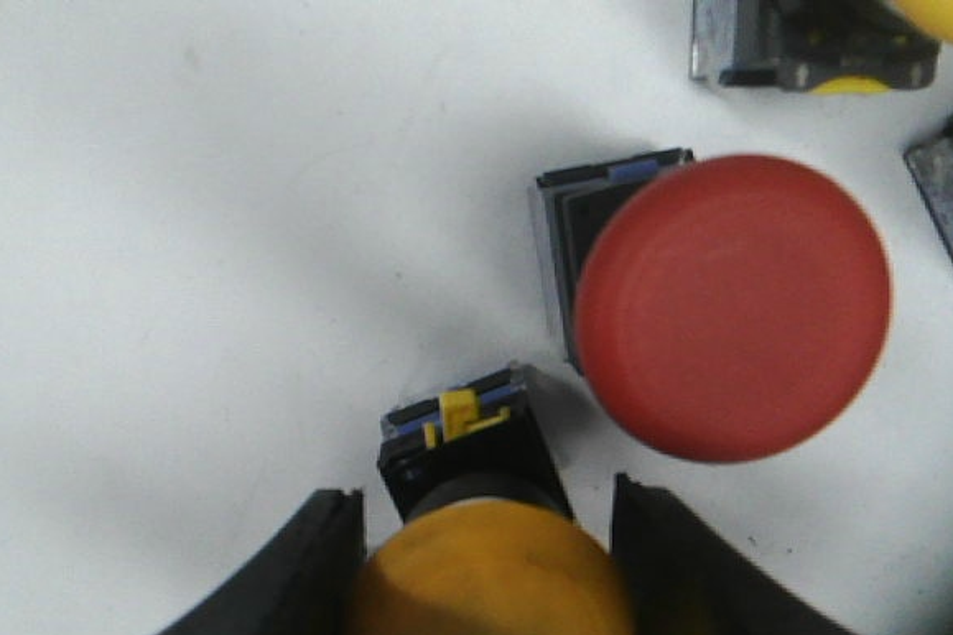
### If the arm on the image's right takes whichever of the two is further right, which does it take, the red button at (x=734, y=296) or the yellow button at (x=489, y=634)?
The red button

### If the red button at (x=734, y=296) is handed over to where the yellow button at (x=489, y=634) sits, which way does it travel in the image, left or right?
Left

